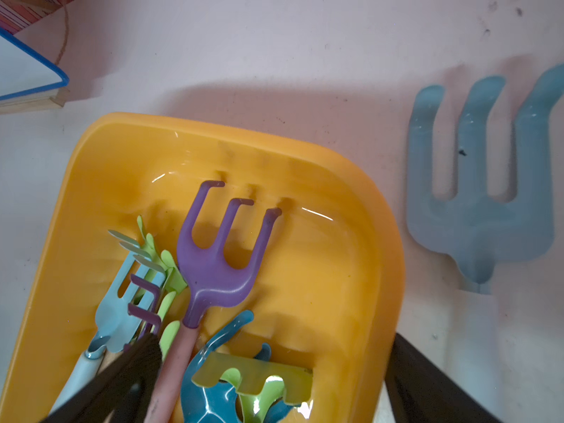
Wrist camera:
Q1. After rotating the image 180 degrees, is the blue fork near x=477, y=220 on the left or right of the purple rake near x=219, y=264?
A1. left

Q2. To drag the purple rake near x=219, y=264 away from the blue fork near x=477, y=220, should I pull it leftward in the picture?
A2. yes

